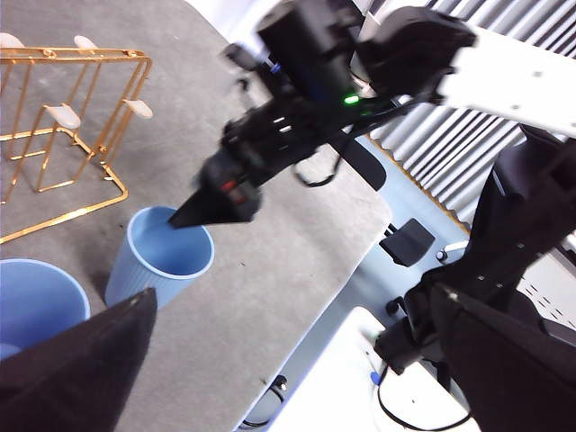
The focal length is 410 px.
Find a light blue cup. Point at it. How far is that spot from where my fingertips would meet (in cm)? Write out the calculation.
Where the fingertips would meet: at (294, 299), depth ≈ 13.3 cm
Light blue cup: at (160, 256), depth ≈ 43.0 cm
Forward = object depth − fingertip depth = 43.0 − 13.3 = 29.7 cm
Right of the fingertips ≈ -14.0 cm
Down from the fingertips ≈ 1.5 cm
Total distance = √(forward² + right² + down²) = √(29.7² + (-14.0)² + 1.5²) = 32.9 cm
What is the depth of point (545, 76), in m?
0.34
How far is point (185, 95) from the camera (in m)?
0.76
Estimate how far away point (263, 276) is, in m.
0.58
